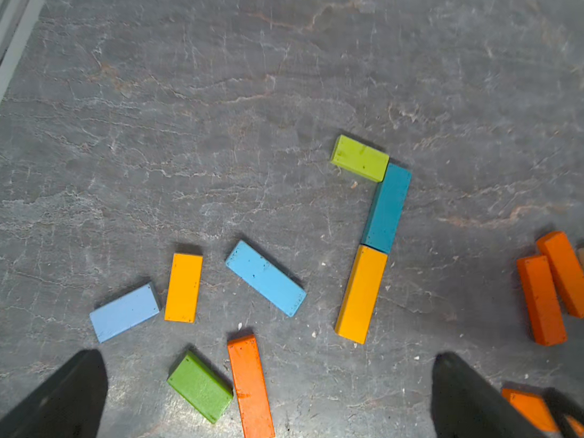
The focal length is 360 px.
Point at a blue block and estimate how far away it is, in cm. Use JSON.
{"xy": [244, 261], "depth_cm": 36.4}
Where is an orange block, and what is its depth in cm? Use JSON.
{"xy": [553, 245], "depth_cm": 41.5}
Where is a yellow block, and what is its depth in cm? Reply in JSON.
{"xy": [368, 265], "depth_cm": 38.2}
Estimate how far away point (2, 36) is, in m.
0.386
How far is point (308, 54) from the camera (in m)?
0.421
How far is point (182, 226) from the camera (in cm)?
37.4
